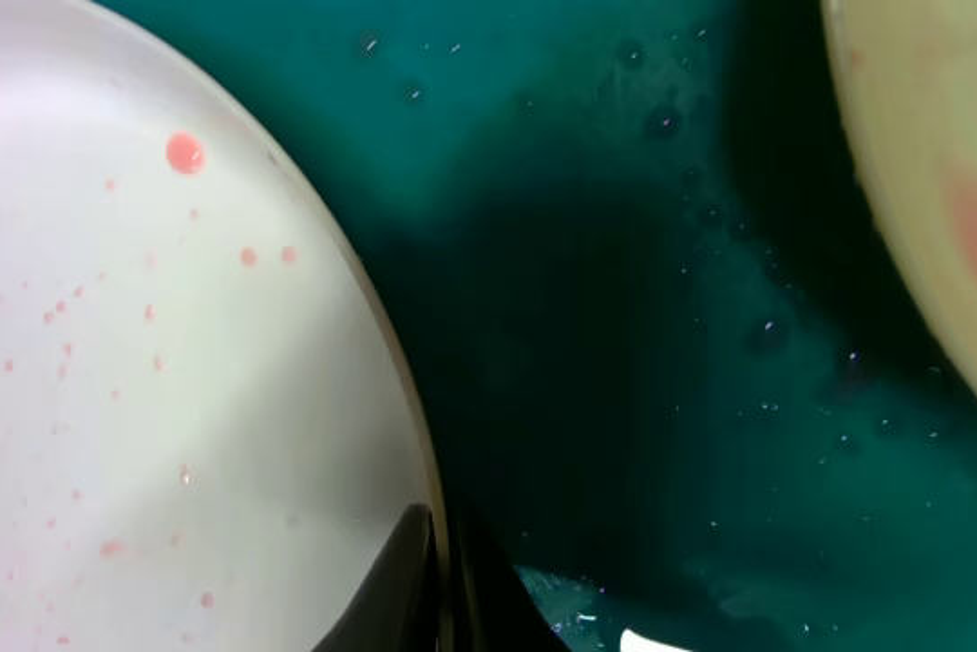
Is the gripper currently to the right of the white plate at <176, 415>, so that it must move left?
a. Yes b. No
a
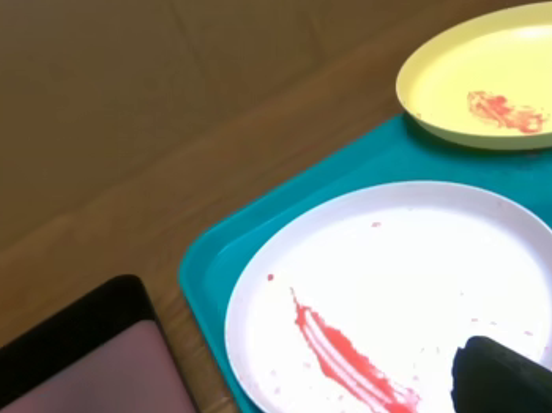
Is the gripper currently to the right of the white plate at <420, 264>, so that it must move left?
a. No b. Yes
a
